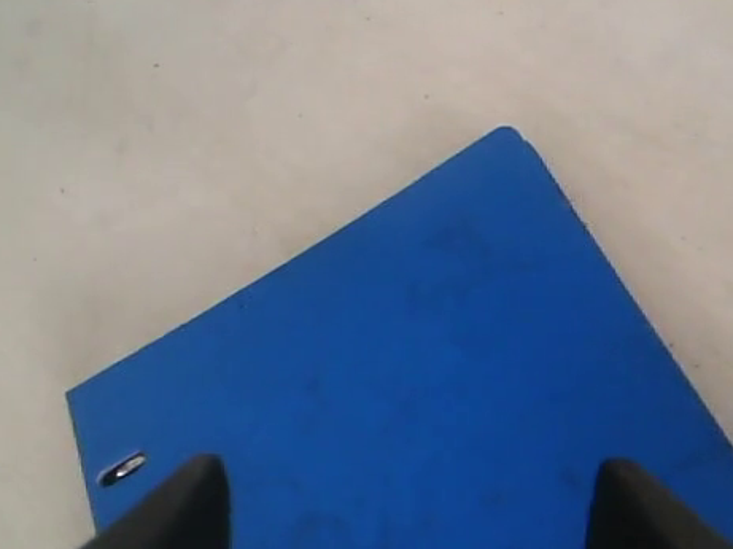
**Follow the gripper's pointing line: does it get within 0.04 meters of the binder at pixel (434,398)?**
Yep

**What's the approach distance from the fingertips to the binder at pixel (434,398)?**
Roughly 0.068 meters

